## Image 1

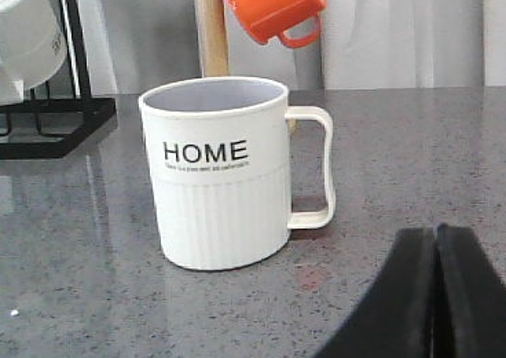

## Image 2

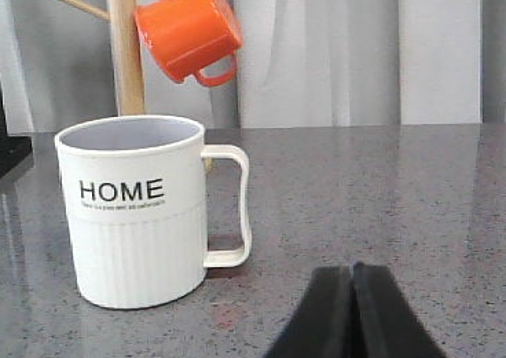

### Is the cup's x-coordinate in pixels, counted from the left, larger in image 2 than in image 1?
no

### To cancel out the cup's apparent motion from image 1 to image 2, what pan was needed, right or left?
left

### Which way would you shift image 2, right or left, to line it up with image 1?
right

